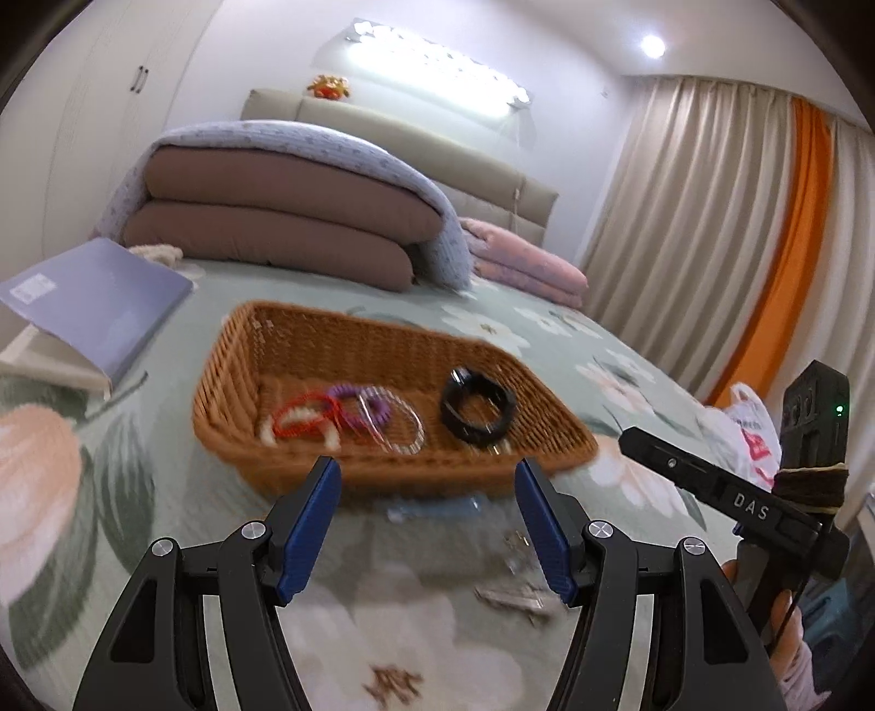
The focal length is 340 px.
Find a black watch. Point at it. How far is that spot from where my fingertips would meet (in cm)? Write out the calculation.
Where the fingertips would meet: pixel (430, 461), depth ≈ 13.1 cm
Black watch: pixel (463, 383), depth ≈ 28.4 cm
Ahead = object depth - fingertip depth = 28.4 - 13.1 = 15.3 cm
Right of the fingertips ≈ 2.8 cm
Down from the fingertips ≈ -2.7 cm
Straight-line distance = √(ahead² + right² + down²) = √(15.3² + 2.8² + (-2.7)²) = 15.8 cm
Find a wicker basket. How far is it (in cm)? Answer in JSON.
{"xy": [274, 351], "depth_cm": 27.9}
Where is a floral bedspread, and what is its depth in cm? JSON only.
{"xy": [387, 625], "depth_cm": 14.0}
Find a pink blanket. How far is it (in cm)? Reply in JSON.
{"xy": [496, 245], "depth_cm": 129.2}
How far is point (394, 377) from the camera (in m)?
0.33
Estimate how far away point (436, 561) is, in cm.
18.8
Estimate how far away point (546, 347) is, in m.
0.72
